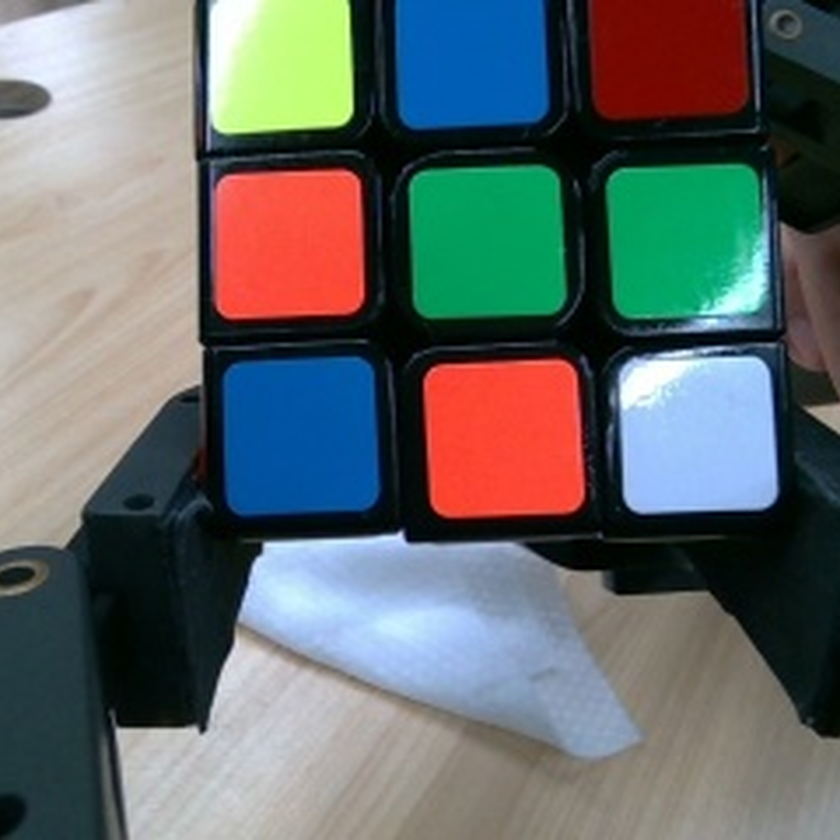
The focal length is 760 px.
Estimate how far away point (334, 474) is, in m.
0.07
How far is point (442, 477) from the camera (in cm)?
7.4
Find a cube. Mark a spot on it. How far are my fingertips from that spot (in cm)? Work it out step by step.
Where the fingertips would meet: pixel (462, 433), depth: about 11.2 cm
Cube: pixel (491, 264), depth: about 7.4 cm
Forward = object depth - fingertip depth = 7.4 - 11.2 = -3.8 cm
Right of the fingertips: about 0.0 cm
Down from the fingertips: about -1.7 cm
Straight-line distance = sqrt(forward^2 + right^2 + down^2) = sqrt((-3.8)^2 + 0.0^2 + (-1.7)^2) = 4.2 cm
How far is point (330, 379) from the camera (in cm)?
7.4
